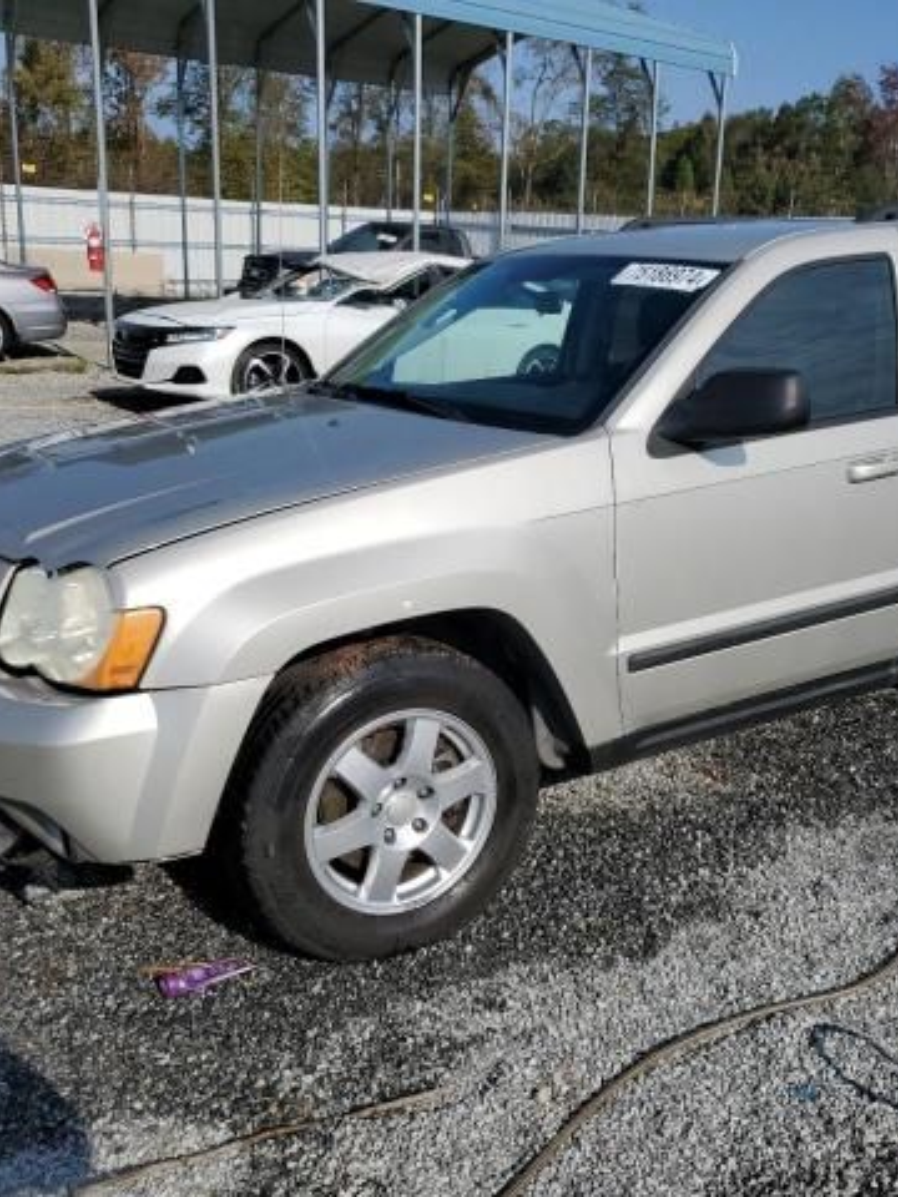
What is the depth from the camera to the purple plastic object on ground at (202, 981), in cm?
285.2
